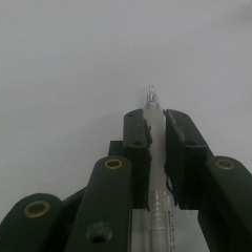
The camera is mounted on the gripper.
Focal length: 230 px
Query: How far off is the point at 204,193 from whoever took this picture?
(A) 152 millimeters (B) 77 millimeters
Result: B
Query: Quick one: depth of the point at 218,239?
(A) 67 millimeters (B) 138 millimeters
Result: A
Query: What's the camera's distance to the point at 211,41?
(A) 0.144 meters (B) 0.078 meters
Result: A
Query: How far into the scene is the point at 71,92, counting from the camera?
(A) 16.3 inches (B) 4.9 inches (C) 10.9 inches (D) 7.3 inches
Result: B
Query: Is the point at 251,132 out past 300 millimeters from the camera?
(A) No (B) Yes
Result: A
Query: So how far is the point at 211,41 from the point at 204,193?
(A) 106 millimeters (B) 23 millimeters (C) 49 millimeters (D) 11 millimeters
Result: A
